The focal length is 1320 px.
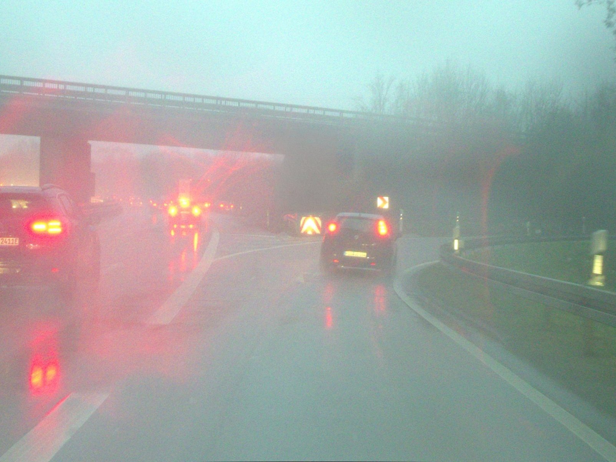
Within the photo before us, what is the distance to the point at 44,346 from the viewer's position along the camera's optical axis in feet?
56.5

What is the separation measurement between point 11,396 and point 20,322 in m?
0.96

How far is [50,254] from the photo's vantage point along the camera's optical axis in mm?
17359

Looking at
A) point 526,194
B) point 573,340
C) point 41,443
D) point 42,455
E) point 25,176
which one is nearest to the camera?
point 42,455

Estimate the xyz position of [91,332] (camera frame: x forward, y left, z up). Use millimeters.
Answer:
(17471, 2865, -1332)

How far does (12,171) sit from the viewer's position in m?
17.3

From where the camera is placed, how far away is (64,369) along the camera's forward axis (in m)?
17.2

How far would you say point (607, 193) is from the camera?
1276 cm

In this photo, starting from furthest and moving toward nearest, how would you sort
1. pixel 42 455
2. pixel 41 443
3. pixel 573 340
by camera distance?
pixel 573 340 > pixel 41 443 > pixel 42 455

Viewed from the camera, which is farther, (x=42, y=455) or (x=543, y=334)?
(x=543, y=334)

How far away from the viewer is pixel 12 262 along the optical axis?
1722cm

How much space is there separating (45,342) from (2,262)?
117cm

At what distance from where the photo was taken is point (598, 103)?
1271 cm

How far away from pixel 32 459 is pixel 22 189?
10079 millimetres

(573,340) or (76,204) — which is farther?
(76,204)

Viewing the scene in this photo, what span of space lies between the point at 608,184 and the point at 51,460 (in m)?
6.95

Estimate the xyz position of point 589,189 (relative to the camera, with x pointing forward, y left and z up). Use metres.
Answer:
(12.75, -2.72, 0.40)

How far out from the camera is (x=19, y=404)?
56.2ft

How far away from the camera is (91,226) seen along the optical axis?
17.5 metres

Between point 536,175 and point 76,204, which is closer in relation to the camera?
point 536,175

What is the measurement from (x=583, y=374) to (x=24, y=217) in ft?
27.1

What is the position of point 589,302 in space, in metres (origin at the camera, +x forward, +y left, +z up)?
(12.71, -2.71, -0.69)

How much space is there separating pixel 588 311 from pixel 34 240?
7742 millimetres
